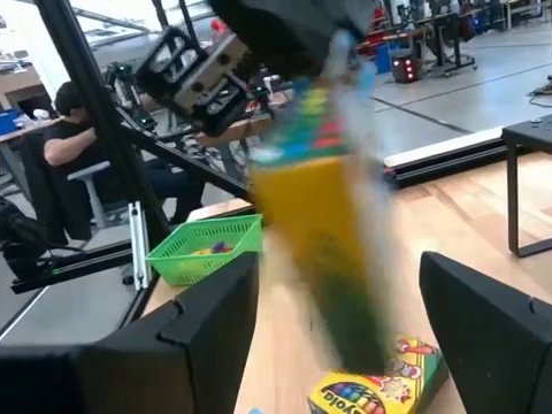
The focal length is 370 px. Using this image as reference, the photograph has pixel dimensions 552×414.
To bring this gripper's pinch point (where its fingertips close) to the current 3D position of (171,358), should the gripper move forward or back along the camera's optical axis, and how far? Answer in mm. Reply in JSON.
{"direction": "back", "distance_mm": 52}

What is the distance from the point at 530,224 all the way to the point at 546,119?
0.553 ft

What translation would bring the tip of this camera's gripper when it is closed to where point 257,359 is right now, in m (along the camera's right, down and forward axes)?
(-0.039, 0.140, 0.284)

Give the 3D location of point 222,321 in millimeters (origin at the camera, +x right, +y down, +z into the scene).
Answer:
(-10, 22, 74)

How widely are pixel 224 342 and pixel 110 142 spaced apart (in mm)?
612

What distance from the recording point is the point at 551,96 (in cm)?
316.8

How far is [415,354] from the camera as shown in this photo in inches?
11.91

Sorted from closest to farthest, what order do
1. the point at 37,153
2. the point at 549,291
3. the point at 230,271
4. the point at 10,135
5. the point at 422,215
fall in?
the point at 230,271, the point at 549,291, the point at 422,215, the point at 37,153, the point at 10,135

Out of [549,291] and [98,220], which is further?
[98,220]

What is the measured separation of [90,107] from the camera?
60.1 centimetres

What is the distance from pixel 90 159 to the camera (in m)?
2.270

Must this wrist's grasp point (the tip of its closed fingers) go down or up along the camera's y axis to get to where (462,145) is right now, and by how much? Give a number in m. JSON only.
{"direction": "up", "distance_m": 0.142}

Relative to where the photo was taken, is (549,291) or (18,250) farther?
(18,250)

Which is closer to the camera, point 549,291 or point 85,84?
point 549,291

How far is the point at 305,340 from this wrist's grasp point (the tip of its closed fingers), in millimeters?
312

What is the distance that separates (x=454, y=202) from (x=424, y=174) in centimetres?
11.1

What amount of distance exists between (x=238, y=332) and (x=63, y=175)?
2.447 meters

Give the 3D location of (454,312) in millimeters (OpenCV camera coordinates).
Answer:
(41, 24, 82)

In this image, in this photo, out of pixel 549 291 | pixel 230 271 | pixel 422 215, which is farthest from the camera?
pixel 422 215

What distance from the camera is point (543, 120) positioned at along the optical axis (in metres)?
0.343

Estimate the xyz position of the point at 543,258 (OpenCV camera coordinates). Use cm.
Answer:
(30.1, 5.8, 39.3)

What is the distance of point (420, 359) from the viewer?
0.977 feet

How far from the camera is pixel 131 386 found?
45 mm

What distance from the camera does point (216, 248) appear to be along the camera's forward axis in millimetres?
596

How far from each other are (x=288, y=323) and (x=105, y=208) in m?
2.245

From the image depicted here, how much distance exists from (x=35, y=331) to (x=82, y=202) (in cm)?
77.1

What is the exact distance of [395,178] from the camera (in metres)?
0.667
